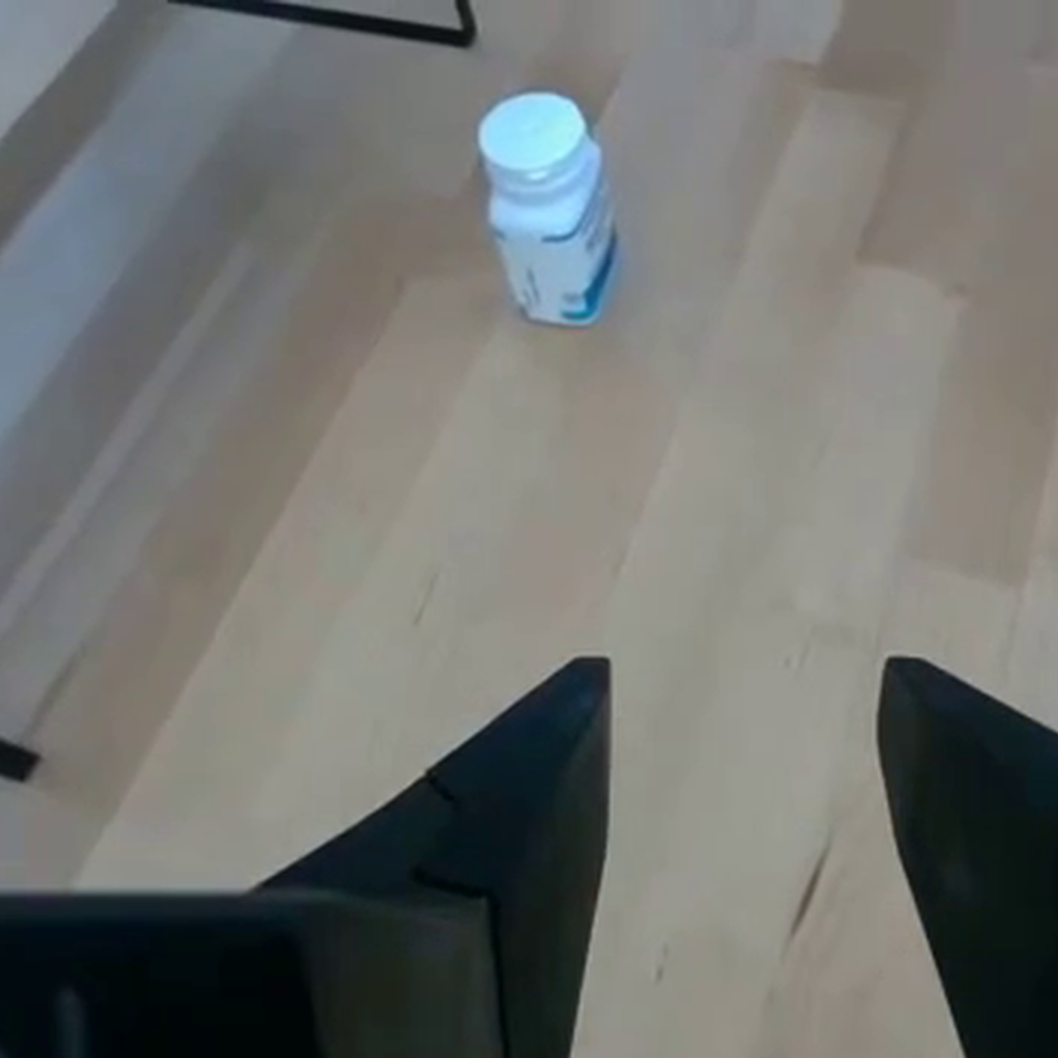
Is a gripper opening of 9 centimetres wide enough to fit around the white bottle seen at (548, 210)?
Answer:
Yes
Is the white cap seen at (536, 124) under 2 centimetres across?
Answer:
No
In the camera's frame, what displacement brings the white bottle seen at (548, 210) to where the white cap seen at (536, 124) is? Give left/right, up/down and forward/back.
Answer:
0.4 centimetres left, 2.9 centimetres up, 0.7 centimetres back
